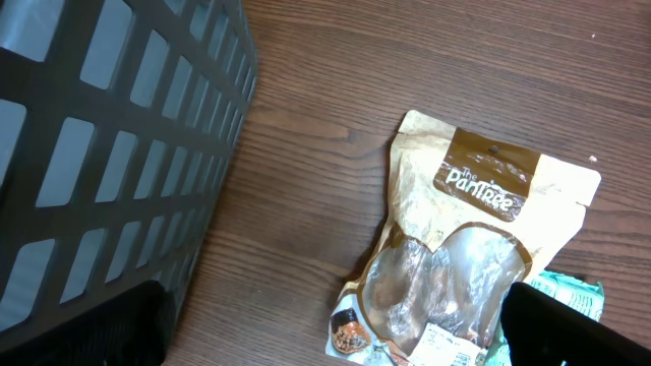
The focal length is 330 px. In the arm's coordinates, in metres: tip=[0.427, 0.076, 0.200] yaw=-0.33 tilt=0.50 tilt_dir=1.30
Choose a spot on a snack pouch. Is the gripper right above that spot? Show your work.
Snack pouch: pixel (582, 295)
Spot straight below the gripper: (332, 231)
Error right in the picture ≈ 0.202 m
Error up in the picture ≈ -0.045 m
Picture right, in the arm's axes = (cos(yaw), sin(yaw)) = (cos(-0.33), sin(-0.33)) = (0.946, -0.324)
Picture up, in the arm's axes = (-sin(yaw), cos(yaw)) = (0.324, 0.946)
Move = error right × picture right + error up × picture up = 0.202 × (0.946, -0.324) + (-0.045) × (0.324, 0.946) = (0.177, -0.108) m
Target = tip + move = (0.427, 0.076) + (0.177, -0.108) = (0.604, -0.032) m
Length of the move = √(0.177² + (-0.108)²) = 0.207 m
Lined up (within 0.02 m)? 0.207 ≥ 0.02, so no
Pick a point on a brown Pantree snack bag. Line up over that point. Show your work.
Brown Pantree snack bag: pixel (489, 199)
Spot straight below the gripper: (332, 231)
Error right in the picture ≈ 0.126 m
Error up in the picture ≈ 0.030 m
Picture right, in the arm's axes = (cos(yaw), sin(yaw)) = (cos(-0.33), sin(-0.33)) = (0.946, -0.324)
Picture up, in the arm's axes = (-sin(yaw), cos(yaw)) = (0.324, 0.946)
Move = error right × picture right + error up × picture up = 0.126 × (0.946, -0.324) + 0.030 × (0.324, 0.946) = (0.129, -0.012) m
Target = tip + move = (0.427, 0.076) + (0.129, -0.012) = (0.556, 0.064) m
Length of the move = √(0.129² + (-0.012)²) = 0.130 m
Already lined up (within 0.02 m)? 0.130 ≥ 0.02, so no
